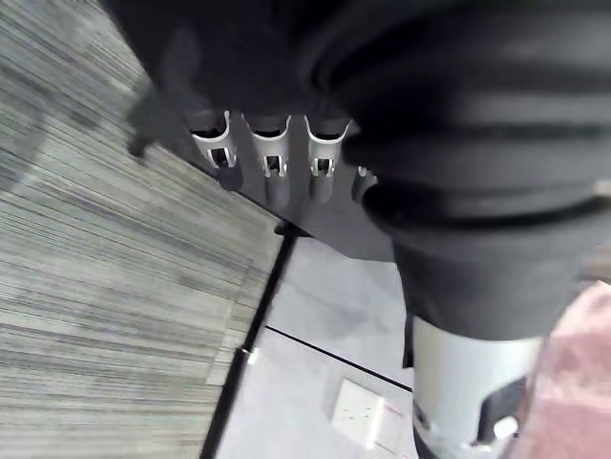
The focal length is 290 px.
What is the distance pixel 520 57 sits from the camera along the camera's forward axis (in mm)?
41

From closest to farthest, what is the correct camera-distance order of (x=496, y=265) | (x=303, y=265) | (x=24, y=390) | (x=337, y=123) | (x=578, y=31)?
(x=578, y=31), (x=496, y=265), (x=337, y=123), (x=24, y=390), (x=303, y=265)

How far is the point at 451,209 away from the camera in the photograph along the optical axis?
6.3 cm

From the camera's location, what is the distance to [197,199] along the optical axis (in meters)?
0.611

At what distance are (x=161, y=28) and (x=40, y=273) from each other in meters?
0.554

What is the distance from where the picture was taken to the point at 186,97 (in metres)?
0.081

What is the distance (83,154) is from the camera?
47.4cm

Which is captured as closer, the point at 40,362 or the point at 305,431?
the point at 40,362

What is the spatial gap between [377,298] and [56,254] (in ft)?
1.884

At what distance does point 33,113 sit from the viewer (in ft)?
1.410

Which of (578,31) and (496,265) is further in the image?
(496,265)

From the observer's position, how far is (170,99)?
0.272ft

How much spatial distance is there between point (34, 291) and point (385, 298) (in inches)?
23.68

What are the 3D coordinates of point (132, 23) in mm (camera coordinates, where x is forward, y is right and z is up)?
(64, -41, 49)

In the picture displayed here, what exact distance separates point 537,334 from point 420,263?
40mm

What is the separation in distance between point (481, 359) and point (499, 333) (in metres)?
0.019

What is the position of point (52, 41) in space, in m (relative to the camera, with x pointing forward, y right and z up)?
(0.437, -0.406, 0.307)

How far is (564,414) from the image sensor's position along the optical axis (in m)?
0.340

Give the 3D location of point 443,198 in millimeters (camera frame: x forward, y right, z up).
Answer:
(63, 28, 9)

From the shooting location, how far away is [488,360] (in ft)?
0.304

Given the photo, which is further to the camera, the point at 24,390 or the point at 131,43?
the point at 24,390

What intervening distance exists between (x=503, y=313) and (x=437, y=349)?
0.036 m

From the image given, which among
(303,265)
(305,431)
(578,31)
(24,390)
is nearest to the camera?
(578,31)
